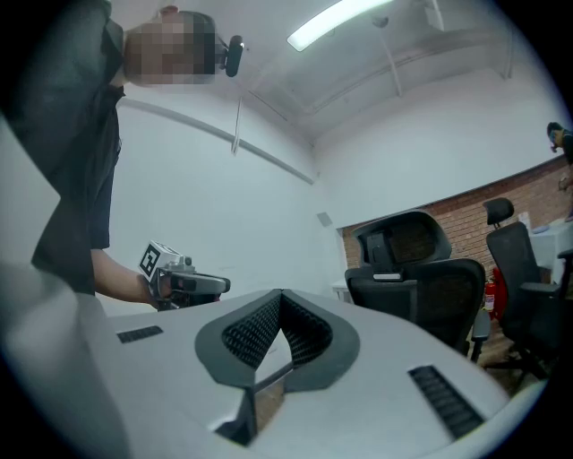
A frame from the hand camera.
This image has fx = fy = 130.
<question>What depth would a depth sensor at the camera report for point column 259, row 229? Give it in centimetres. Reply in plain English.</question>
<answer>I'd estimate 118 cm.</answer>
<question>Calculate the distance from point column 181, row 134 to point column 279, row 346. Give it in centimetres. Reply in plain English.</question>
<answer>~197 cm</answer>
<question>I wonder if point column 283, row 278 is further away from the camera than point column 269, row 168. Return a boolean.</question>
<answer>false</answer>
